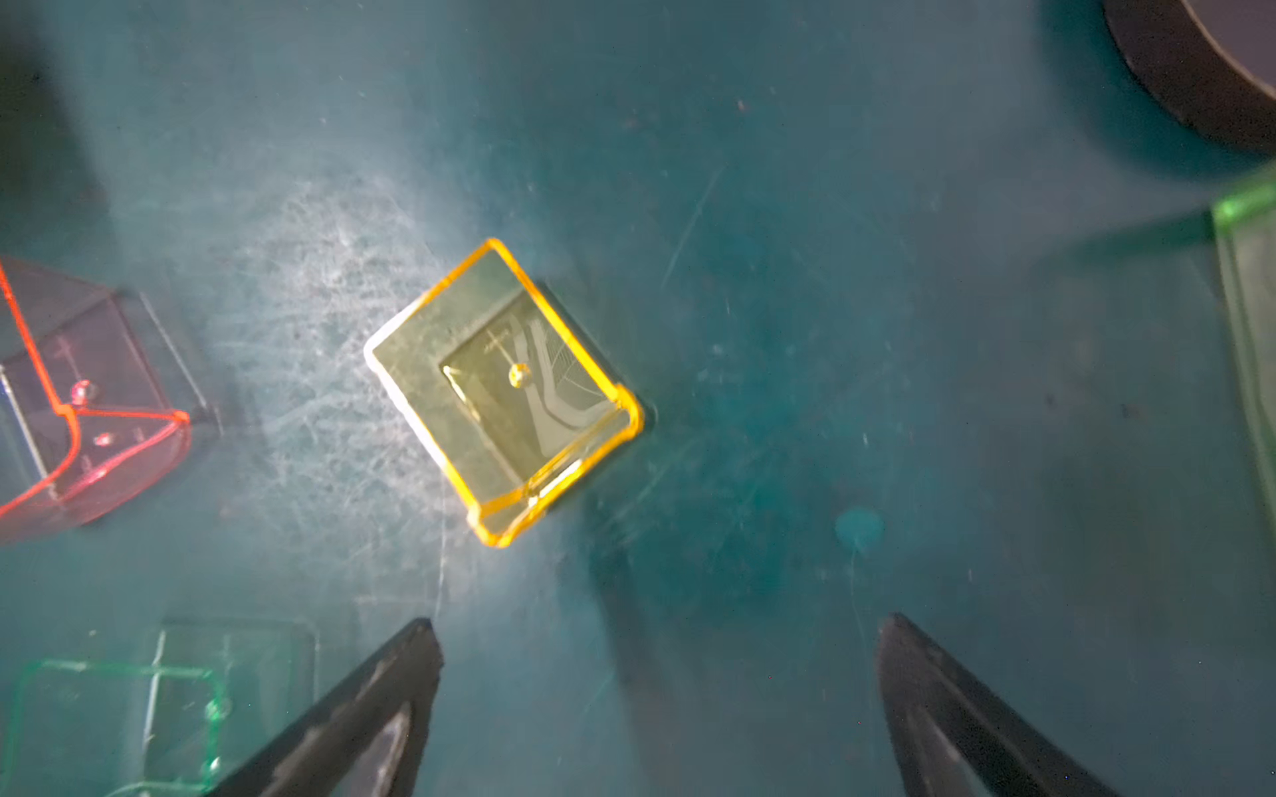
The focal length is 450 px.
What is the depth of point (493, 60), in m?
0.151
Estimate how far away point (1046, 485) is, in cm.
14.7
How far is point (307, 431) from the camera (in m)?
0.143
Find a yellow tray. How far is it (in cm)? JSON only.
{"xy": [512, 405], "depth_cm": 14.4}
